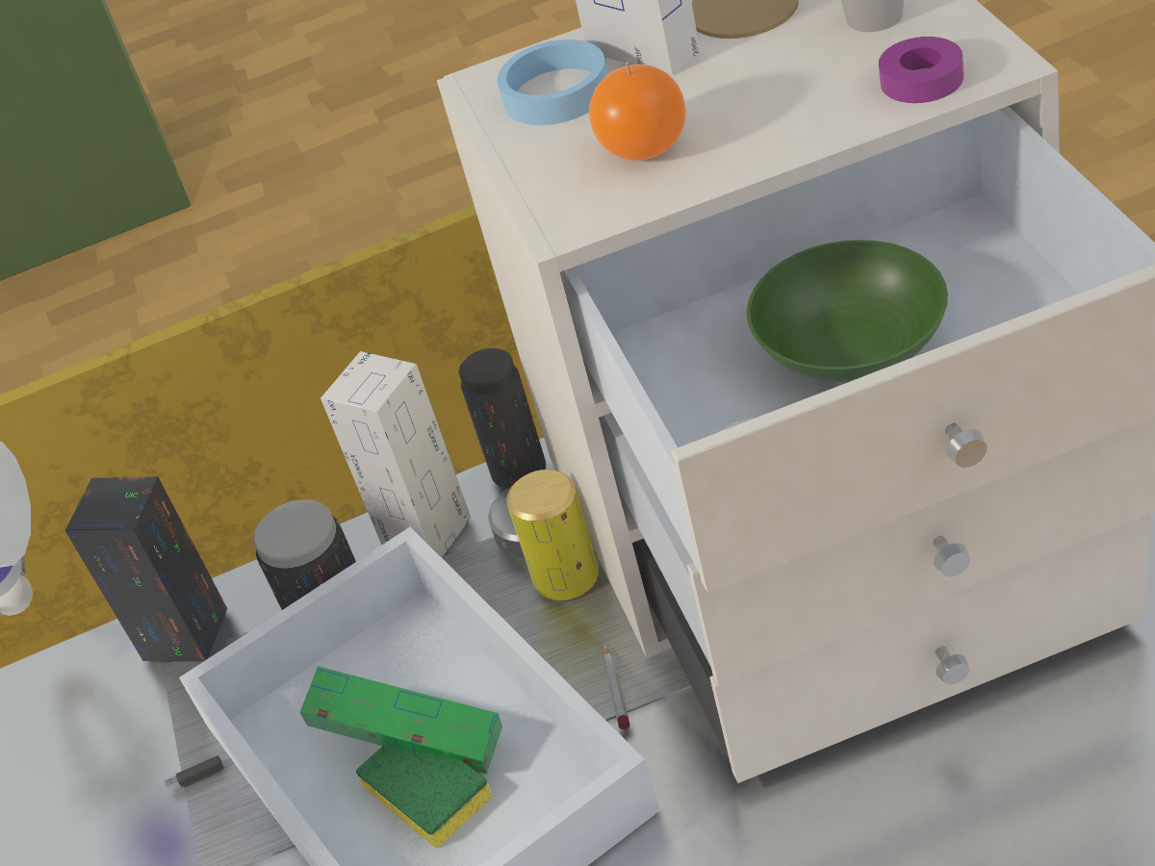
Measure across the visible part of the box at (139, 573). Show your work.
Physical size ≈ 9.5 cm
Edges: (103, 593), (193, 545)
Size in pixels = √((193 - 103)² + (593 - 545)²) = 102 px
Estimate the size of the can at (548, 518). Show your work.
Physical size ≈ 13.2 cm
Edges: (533, 472), (574, 597)
Size in pixels = √((574 - 533)² + (597 - 472)²) = 132 px
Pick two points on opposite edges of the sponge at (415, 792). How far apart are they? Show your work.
Physical size ≈ 6.6 cm
Edges: (397, 815), (445, 757)
Size in pixels = √((445 - 397)² + (815 - 757)²) = 75 px
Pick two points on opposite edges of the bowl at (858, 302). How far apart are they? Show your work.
Physical size ≈ 15.1 cm
Edges: (758, 342), (939, 272)
Size in pixels = √((939 - 758)² + (342 - 272)²) = 194 px
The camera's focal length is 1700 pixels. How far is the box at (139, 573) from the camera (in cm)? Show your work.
Distance = focal length · physical size / size in pixels = 1700 · 9.5 / 102 = 158.3 cm
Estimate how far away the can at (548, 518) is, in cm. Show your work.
Distance = focal length · physical size / size in pixels = 1700 · 13.2 / 132 = 170.0 cm
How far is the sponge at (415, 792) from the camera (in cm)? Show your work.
Distance = focal length · physical size / size in pixels = 1700 · 6.6 / 75 = 149.6 cm
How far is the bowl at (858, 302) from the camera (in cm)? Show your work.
Distance = focal length · physical size / size in pixels = 1700 · 15.1 / 194 = 132.3 cm
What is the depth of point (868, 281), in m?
1.37
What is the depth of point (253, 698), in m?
1.62
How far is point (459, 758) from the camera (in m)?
1.49
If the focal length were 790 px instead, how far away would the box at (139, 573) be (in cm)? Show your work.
Distance = focal length · physical size / size in pixels = 790 · 9.5 / 102 = 73.6 cm
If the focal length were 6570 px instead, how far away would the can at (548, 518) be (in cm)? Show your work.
Distance = focal length · physical size / size in pixels = 6570 · 13.2 / 132 = 657.0 cm
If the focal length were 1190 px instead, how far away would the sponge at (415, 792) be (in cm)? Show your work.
Distance = focal length · physical size / size in pixels = 1190 · 6.6 / 75 = 104.7 cm
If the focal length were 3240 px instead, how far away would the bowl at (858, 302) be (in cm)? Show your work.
Distance = focal length · physical size / size in pixels = 3240 · 15.1 / 194 = 252.2 cm
